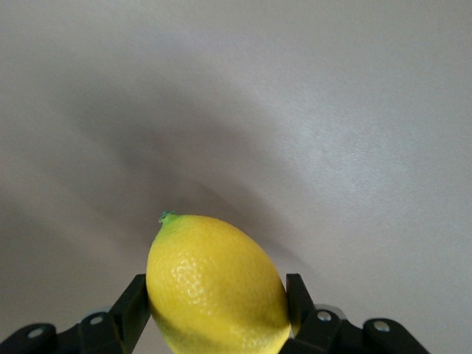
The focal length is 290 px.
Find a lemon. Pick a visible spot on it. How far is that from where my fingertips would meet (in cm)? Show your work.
Where the fingertips would meet: at (219, 282), depth ≈ 16.4 cm
Lemon: at (217, 294), depth ≈ 12.0 cm
Ahead = object depth − fingertip depth = 12.0 − 16.4 = -4.4 cm
Right of the fingertips ≈ 0.2 cm
Down from the fingertips ≈ -1.1 cm
Distance = √(ahead² + right² + down²) = √((-4.4)² + 0.2² + (-1.1)²) = 4.5 cm
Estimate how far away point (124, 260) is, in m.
0.201
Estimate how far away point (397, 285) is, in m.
0.190
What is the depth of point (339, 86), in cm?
16.9
